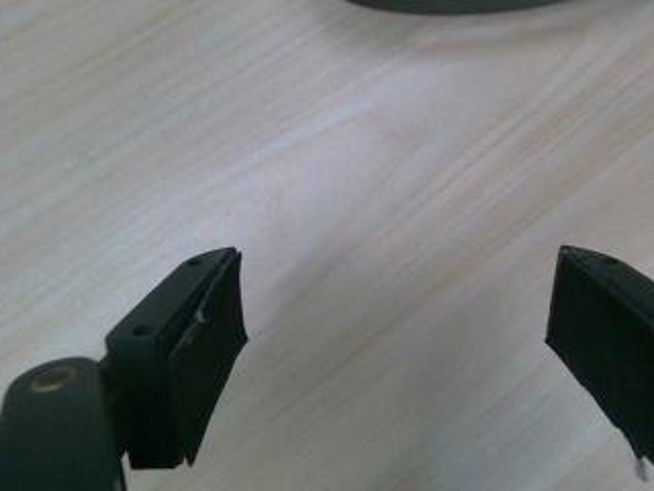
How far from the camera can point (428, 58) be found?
0.16 metres

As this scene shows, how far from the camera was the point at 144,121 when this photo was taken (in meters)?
0.15

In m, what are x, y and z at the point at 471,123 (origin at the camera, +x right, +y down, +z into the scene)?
(0.054, -0.045, 0.162)

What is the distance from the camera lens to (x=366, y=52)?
161 mm

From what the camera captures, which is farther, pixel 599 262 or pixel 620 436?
pixel 620 436

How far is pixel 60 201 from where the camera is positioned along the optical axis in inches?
6.01

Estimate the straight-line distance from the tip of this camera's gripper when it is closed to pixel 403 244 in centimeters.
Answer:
4.8

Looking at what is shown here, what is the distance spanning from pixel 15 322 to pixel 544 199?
7.44 inches

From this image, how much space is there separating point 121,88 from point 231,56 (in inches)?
1.54

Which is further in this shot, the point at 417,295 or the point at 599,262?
the point at 417,295

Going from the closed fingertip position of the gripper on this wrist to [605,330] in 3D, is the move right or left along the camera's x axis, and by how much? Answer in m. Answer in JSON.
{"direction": "right", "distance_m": 0.034}

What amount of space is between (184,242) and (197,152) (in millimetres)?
31

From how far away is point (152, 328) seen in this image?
0.07 m

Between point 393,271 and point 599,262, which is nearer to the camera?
point 599,262

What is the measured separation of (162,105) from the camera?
0.16 metres

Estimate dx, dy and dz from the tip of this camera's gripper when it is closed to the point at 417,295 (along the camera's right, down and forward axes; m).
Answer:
(0.016, 0.010, 0.046)

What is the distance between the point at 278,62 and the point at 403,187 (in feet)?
0.21

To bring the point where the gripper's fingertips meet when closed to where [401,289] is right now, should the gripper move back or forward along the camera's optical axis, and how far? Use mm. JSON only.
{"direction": "forward", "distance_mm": 45}

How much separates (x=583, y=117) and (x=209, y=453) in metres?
0.18

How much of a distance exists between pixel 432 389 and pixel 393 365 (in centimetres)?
1.7

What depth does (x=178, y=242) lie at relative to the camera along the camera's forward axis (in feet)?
0.51

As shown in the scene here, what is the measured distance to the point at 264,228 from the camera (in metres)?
0.16

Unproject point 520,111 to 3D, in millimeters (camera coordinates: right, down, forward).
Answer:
(73, -51, 163)

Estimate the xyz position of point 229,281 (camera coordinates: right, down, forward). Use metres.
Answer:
(-0.020, 0.008, 0.096)

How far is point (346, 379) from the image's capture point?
0.512ft
